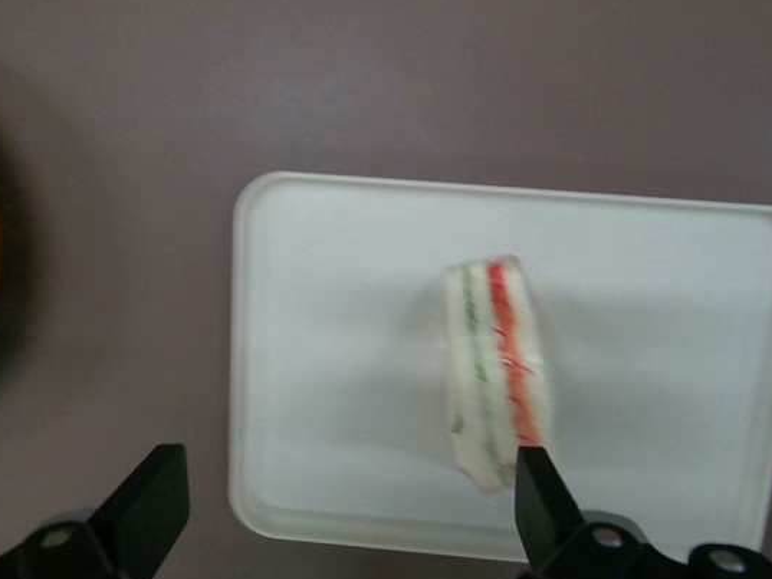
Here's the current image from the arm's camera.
1. Along the gripper's pointing direction, would the tray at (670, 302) lie beyond a 50 cm advance? Reply YES or NO.
NO
2. By how much, and which way, is the tray off to the side of the gripper in centimetres?
Approximately 19.7 cm to the right.
